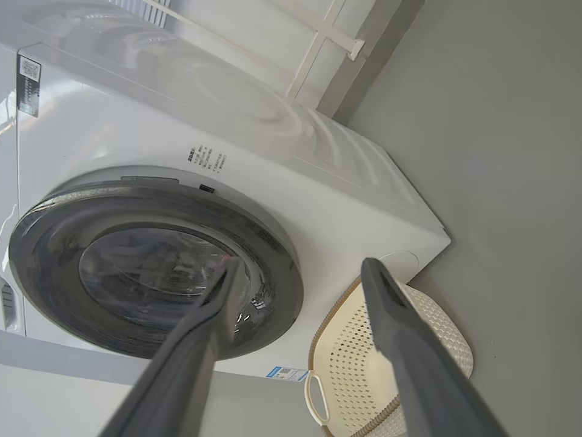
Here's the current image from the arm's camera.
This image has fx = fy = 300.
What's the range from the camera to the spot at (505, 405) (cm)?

39.2 centimeters

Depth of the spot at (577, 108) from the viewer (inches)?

17.9 inches

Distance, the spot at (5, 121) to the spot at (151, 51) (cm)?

25.8 centimeters

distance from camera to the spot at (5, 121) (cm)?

35.3 centimeters

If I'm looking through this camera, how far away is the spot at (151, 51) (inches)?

20.5 inches

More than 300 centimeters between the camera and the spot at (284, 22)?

no

